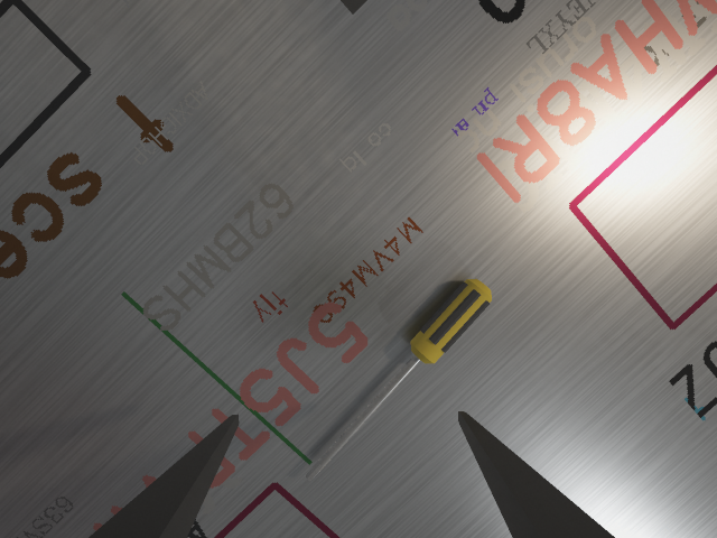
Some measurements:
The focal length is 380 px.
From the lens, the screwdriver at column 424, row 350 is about 173 millimetres away.
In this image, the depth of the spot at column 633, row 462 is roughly 204 millimetres.
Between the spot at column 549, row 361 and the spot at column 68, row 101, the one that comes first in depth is the spot at column 68, row 101.
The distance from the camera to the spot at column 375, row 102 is 172 millimetres.
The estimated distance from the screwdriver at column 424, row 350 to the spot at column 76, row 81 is 189 millimetres.
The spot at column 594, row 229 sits 186 millimetres from the camera.
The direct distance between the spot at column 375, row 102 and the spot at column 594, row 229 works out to 121 millimetres.
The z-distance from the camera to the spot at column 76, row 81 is 162 millimetres.
